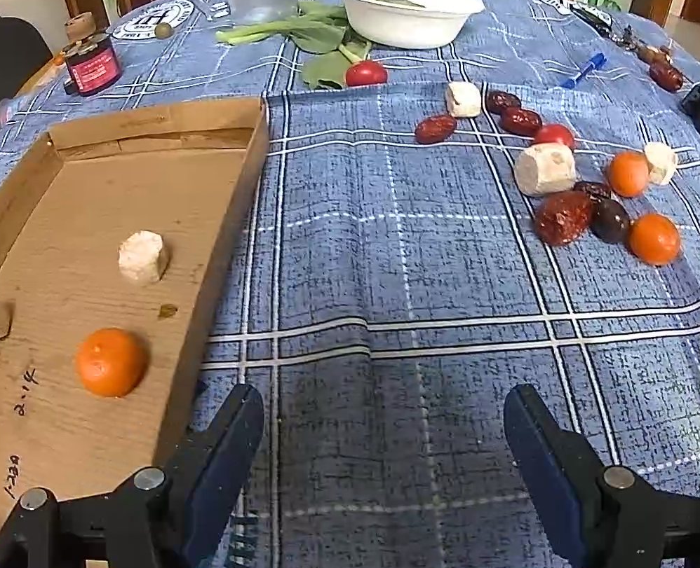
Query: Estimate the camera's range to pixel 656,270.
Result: 21.4 cm
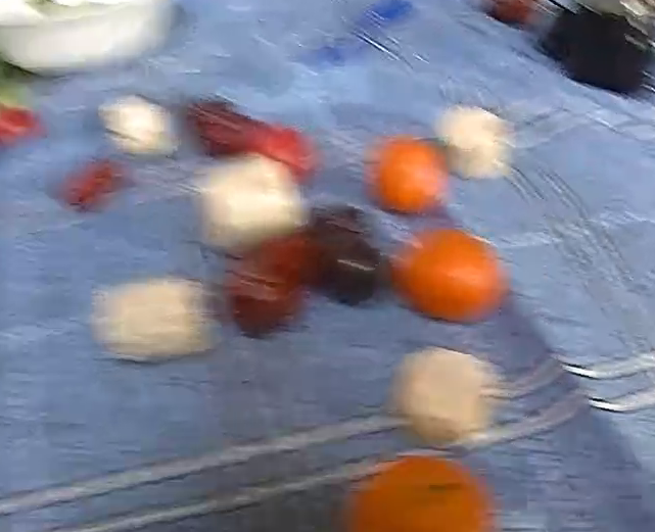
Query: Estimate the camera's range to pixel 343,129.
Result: 31.5 cm
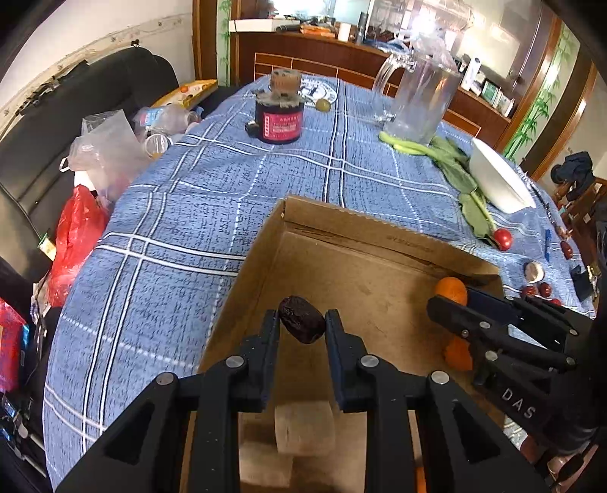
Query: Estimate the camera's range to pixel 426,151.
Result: 28.0 cm
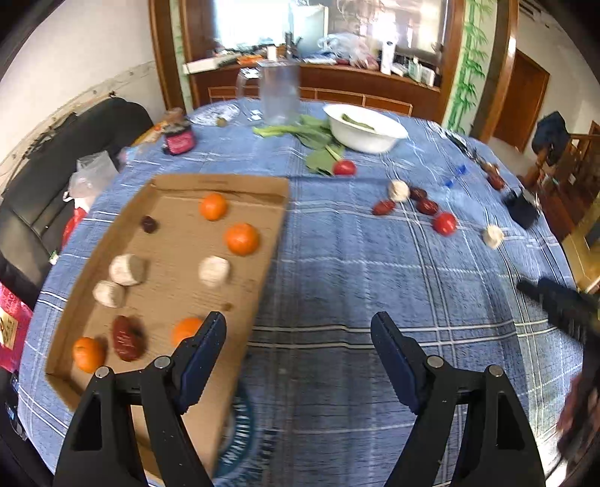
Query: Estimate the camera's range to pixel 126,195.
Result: 29.0 cm
